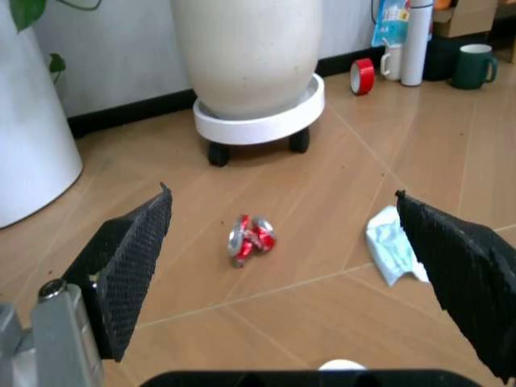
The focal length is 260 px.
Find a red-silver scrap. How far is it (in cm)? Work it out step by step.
Position in the image: (251, 238)
Edges: (227, 248), (270, 224)
Size in pixels = √((270 − 227)² + (248 − 224)²) = 49 px
Real size ≈ 8.9 cm
Depth = focal length × real size ÷ size in pixels = 260 × 8.9 ÷ 49 = 47.2 cm
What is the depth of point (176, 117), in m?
1.068
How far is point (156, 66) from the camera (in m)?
1.052
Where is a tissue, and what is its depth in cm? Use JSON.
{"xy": [393, 249], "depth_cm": 43.7}
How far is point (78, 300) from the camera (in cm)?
6.8
